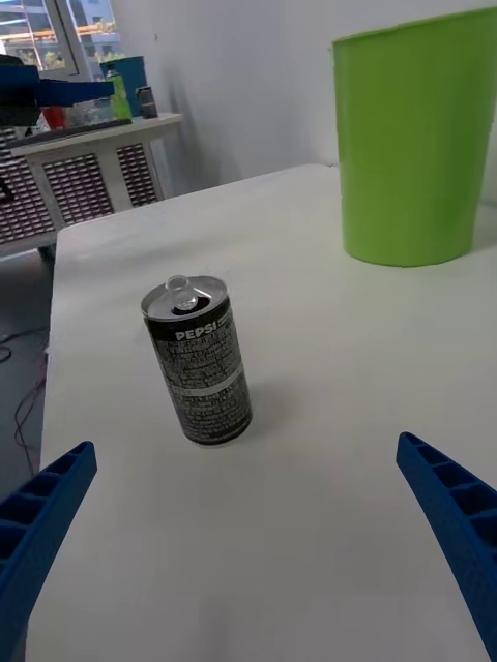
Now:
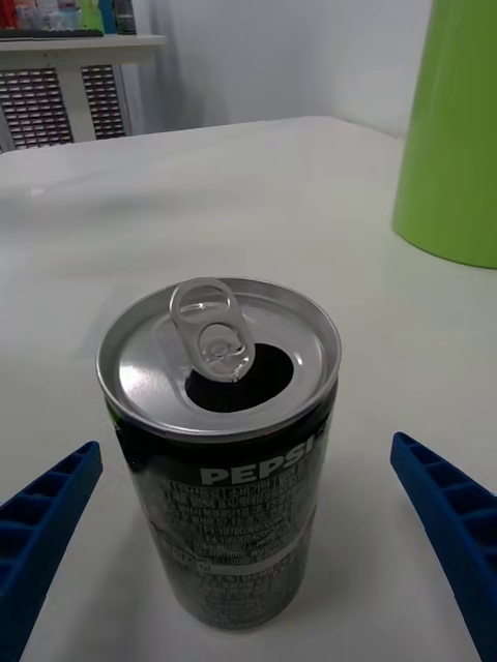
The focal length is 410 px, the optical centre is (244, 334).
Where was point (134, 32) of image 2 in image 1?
[155, 115]
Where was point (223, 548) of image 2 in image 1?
[192, 377]
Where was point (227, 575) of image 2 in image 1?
[198, 396]
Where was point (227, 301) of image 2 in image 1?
[187, 283]
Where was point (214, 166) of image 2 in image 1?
[220, 218]
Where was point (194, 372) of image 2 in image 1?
[175, 307]
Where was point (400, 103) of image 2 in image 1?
hidden
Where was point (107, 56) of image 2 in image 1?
[136, 137]
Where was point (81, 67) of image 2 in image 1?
[116, 148]
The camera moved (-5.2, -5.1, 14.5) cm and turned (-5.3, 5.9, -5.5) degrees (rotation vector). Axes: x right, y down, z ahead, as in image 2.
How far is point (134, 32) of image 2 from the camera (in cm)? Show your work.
In image 1: (155, 115)
Lens distortion: too large to triangulate
Depth ≈ 124.9 cm
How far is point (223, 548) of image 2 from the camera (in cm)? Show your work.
In image 1: (192, 377)
Lens distortion: small
Without the rotation = (192, 377) rotated by (5.3, -5.9, 5.5) degrees = (147, 332)
Parallax in y = 332 - 548 = -216 px
Pixels from centre = 332 - 334 = -2 px
Depth = (focal length · move down - pixels from centre · move ahead) / parallax = (410 · (-5.1) - (-2) · 14.5) / (-216) = (-2091 - (-29)) / (-216) = -2062 / (-216) = 9.5 cm
